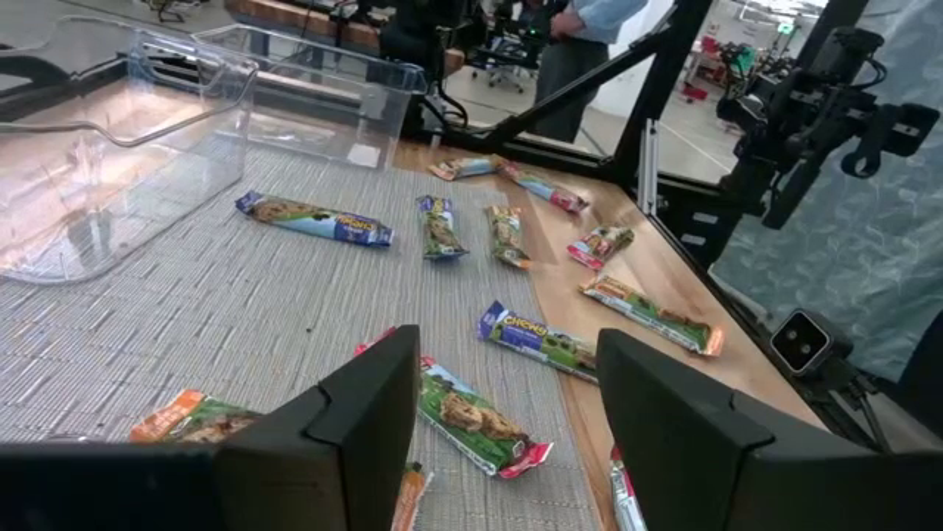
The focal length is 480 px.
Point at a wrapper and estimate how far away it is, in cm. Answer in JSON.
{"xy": [339, 226], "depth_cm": 42.3}
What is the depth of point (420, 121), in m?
0.732
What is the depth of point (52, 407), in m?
0.229
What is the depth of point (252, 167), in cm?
50.6
